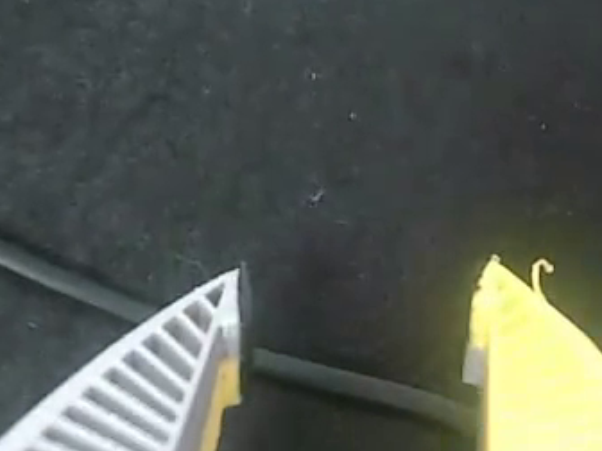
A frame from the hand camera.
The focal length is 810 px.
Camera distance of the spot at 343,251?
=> roughly 6.2 inches
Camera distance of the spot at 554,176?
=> roughly 6.7 inches
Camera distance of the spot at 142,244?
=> roughly 5.9 inches
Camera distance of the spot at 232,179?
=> roughly 6.1 inches
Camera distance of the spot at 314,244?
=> roughly 6.2 inches
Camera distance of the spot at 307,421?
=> roughly 6.0 inches
